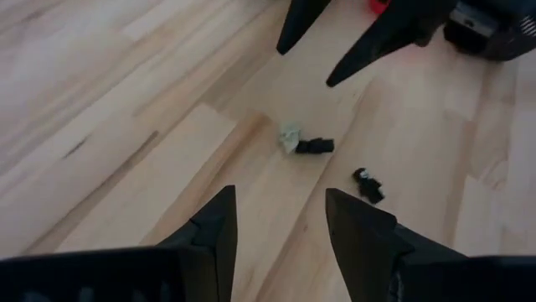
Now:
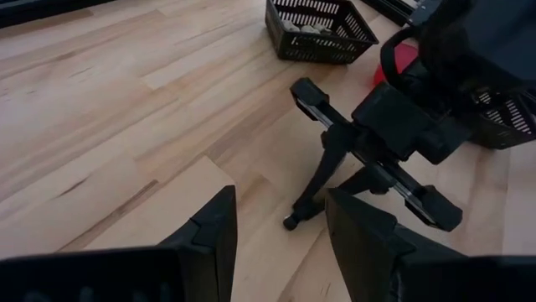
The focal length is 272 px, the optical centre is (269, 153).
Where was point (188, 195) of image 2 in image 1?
[192, 142]
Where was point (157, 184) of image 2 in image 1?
[159, 136]
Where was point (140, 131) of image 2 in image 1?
[131, 85]
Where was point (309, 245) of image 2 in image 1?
[317, 176]
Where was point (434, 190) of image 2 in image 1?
moved
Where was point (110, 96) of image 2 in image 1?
[94, 53]
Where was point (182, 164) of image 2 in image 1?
[180, 113]
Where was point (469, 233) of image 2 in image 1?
[475, 148]
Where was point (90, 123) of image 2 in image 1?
[78, 83]
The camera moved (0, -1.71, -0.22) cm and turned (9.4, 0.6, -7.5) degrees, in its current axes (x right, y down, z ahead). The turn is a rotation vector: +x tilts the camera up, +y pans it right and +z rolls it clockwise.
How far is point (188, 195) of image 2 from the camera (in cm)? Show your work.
Match in image 1: (192, 142)
Lens distortion: small
Corrected for the turn = (192, 142) rotated by (-9.4, -0.6, 7.5) degrees = (188, 176)
Shift in y = 176 − 195 = -19 px
Pixels from centre = 176 − 153 = 23 px
Depth = (focal length × move down − pixels from centre × move ahead) / shift = (272 × (-1.71) − 23 × (-0.22)) / (-19) = (-465.12 − (-5.06)) / (-19) = -460.06 / (-19) = 24.2 cm
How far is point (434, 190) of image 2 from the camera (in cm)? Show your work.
Match in image 1: it moved, so can't triangulate
Estimated depth ≈ 22.3 cm
